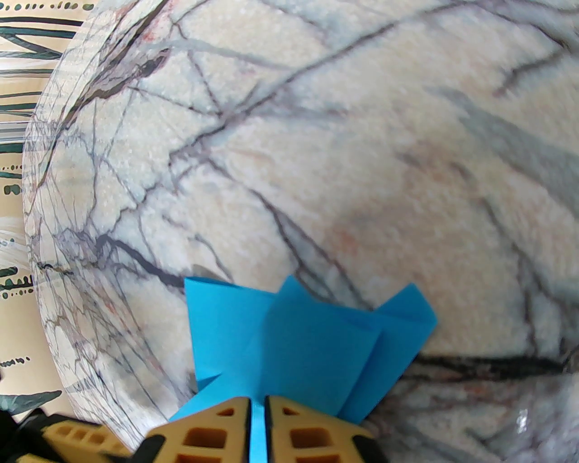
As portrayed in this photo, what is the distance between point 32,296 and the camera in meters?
0.48

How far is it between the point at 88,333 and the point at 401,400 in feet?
0.79

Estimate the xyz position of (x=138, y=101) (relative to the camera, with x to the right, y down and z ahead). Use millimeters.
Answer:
(-57, -62, 122)

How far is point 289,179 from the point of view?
79 millimetres

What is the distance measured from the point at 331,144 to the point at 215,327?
70 mm

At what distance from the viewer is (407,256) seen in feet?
0.20

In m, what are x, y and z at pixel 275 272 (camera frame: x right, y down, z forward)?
(0.004, 0.011, 0.086)

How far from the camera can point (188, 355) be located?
0.12 metres

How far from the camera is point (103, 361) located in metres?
0.20

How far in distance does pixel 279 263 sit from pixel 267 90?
4.9 centimetres

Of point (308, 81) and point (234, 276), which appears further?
point (234, 276)

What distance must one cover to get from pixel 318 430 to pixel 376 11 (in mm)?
106

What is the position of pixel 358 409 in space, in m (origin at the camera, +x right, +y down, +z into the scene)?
(0.027, 0.049, 0.071)

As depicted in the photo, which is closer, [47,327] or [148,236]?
[148,236]

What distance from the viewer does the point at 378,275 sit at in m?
0.07

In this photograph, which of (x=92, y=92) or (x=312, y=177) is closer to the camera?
(x=312, y=177)

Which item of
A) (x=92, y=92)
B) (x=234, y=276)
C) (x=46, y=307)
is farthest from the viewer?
(x=46, y=307)

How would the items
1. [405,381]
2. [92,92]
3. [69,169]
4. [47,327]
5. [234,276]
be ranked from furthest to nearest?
[47,327], [69,169], [92,92], [234,276], [405,381]

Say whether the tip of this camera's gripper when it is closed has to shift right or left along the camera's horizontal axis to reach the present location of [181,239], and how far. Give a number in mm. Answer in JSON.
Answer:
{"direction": "left", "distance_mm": 33}

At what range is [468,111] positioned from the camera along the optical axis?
0.05m

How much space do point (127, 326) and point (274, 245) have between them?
4.62 inches

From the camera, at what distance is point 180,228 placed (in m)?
0.11

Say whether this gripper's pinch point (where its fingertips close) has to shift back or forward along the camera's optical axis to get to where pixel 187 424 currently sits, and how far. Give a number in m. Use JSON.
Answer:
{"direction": "back", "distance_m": 0.022}

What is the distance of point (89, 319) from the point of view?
204mm

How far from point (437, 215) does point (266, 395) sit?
0.243 feet

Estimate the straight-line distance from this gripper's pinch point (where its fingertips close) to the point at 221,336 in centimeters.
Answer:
2.3

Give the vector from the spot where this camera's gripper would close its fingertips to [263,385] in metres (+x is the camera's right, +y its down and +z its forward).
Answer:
(-0.002, 0.001, 0.001)
